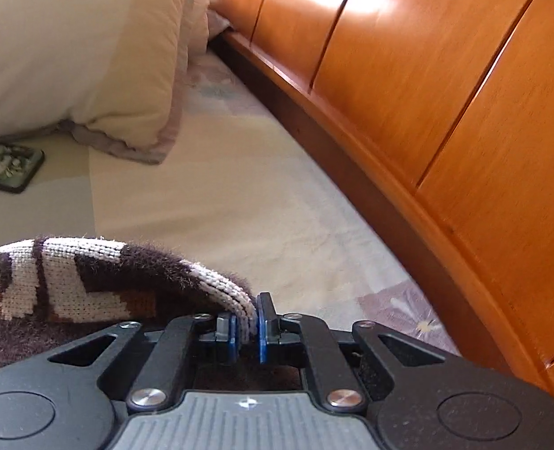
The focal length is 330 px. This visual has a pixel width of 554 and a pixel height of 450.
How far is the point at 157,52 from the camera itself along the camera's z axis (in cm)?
44.7

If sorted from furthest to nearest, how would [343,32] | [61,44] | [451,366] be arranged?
[343,32] → [61,44] → [451,366]

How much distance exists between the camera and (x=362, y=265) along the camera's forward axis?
390 mm

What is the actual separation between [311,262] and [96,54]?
427mm

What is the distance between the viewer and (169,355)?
7.8cm

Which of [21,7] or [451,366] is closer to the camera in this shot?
[451,366]

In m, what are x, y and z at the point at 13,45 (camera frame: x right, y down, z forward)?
(-0.388, -0.275, 0.328)

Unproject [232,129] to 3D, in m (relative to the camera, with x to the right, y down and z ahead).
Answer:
(-0.072, -0.158, 0.531)

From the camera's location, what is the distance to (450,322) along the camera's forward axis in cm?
34.5

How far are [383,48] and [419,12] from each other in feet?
0.296

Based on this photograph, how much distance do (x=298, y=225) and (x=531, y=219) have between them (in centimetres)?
29.7

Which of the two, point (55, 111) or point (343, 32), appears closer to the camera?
point (55, 111)

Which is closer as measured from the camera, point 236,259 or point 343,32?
point 236,259

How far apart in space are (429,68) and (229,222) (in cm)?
35.7

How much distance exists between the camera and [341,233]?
16.57 inches

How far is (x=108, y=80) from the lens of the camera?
418 mm

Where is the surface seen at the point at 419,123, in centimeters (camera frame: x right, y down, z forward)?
(21.0, -14.6, 43.9)

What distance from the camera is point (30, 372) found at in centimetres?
5.7

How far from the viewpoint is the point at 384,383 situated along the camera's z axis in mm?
72

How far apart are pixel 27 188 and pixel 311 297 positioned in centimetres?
35.6

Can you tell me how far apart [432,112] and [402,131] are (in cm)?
5.8

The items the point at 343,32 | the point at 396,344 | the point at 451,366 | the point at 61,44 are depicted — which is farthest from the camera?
the point at 343,32

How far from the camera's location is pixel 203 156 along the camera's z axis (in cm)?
45.5
